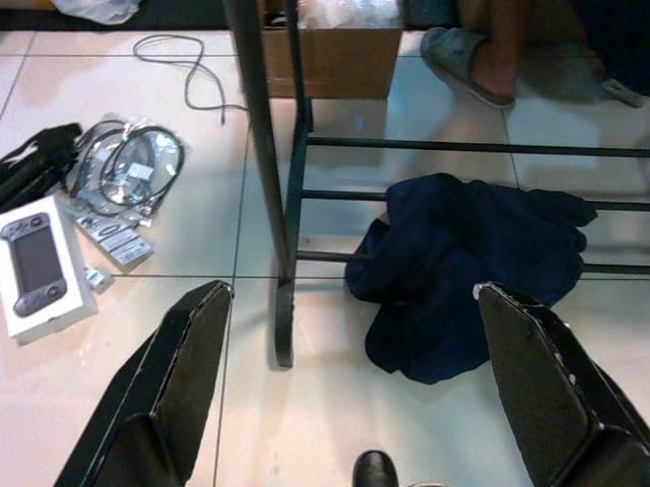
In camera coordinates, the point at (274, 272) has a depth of 78.3 centimeters.
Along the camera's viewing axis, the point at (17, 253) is 74.2 centimeters out.
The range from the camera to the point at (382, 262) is 65.9 centimeters.
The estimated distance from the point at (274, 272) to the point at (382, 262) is 22.4 centimeters.
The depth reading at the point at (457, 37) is 94.0 centimeters.
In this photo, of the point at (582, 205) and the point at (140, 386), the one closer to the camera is the point at (140, 386).
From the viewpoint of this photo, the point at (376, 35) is 78.6 centimeters away.
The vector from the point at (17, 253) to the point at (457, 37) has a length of 100.1 centimeters.
